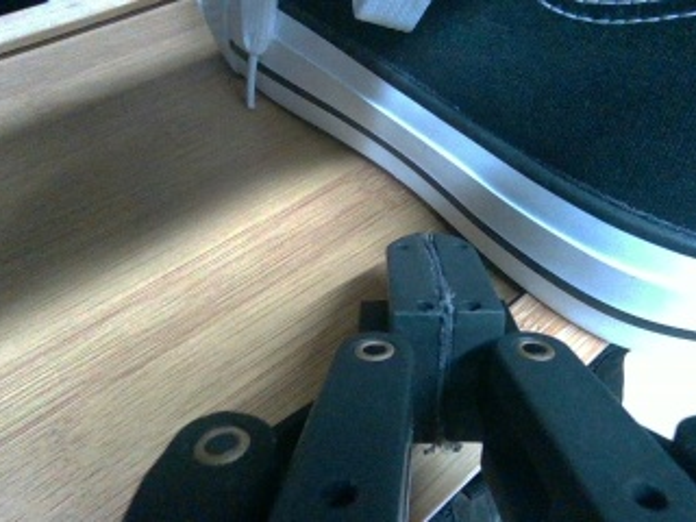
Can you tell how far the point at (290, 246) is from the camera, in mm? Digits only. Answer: 124
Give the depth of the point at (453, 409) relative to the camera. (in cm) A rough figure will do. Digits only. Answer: 8
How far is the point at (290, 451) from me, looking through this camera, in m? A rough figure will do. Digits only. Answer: 0.06
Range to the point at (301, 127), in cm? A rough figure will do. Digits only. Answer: 15
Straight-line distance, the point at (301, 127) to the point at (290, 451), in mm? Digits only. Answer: 111
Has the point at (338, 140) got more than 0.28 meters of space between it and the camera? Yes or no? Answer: no
